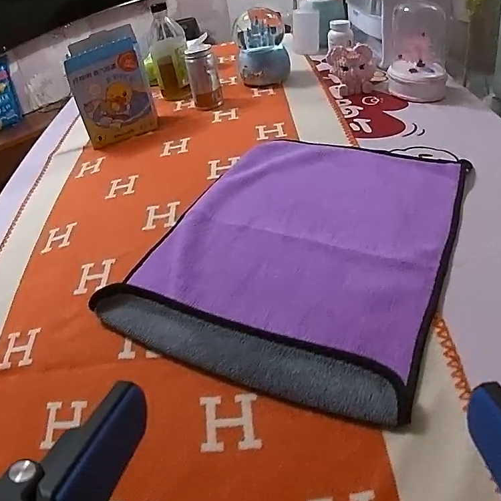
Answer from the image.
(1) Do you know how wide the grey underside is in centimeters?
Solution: About 3.9 centimeters, judging by the image.
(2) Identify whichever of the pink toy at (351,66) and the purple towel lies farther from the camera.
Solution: Looks like the pink toy.
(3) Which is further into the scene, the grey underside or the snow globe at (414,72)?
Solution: My answer is the snow globe.
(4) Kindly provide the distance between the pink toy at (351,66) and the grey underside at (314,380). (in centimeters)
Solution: It's about 55.1 centimeters.
